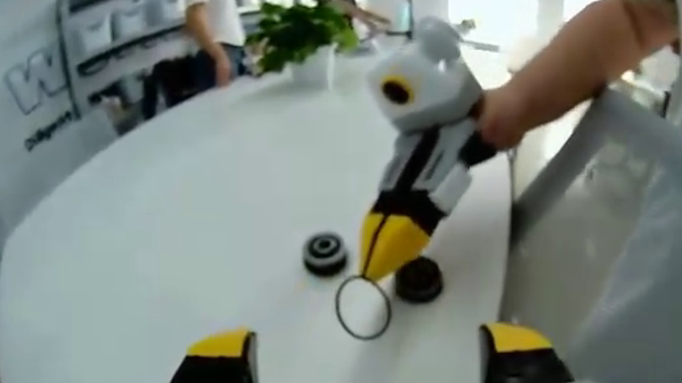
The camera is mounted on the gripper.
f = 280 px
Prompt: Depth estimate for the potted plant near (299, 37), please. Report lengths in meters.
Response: 0.70 m

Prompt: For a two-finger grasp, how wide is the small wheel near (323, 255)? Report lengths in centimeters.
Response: 4 cm

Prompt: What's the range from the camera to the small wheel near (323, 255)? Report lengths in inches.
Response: 10 in

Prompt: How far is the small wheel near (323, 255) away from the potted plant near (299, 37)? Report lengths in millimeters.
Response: 714 mm

